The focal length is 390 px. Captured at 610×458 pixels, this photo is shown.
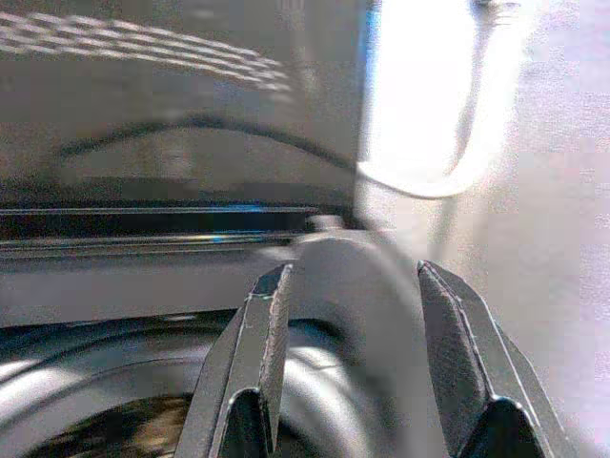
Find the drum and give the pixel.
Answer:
(113, 409)

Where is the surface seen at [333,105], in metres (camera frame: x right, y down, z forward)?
(0.021, -0.106, 0.334)

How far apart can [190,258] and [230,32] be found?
172 millimetres

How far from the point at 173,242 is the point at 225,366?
0.246 meters

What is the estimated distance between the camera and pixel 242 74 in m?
0.298

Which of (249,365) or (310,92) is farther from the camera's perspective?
(310,92)

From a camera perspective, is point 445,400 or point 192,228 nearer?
point 445,400

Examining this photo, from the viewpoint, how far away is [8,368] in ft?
1.120

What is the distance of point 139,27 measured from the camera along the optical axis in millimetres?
262

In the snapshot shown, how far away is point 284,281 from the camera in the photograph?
0.329 feet

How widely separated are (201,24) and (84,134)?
0.376ft

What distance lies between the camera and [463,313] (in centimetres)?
8.0

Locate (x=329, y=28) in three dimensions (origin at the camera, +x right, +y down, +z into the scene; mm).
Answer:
(16, -161, 310)

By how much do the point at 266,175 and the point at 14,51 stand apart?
0.186m

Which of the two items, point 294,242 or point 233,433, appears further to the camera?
point 294,242

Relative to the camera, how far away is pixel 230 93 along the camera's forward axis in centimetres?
29.9

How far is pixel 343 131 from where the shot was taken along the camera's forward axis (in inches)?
13.63

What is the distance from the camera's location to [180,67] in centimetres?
28.0
